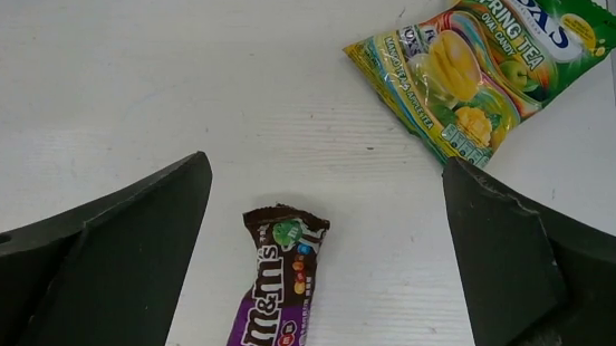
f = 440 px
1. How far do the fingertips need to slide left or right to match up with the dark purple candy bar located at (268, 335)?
Left: 0.045 m
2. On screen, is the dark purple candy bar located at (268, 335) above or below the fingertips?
Below
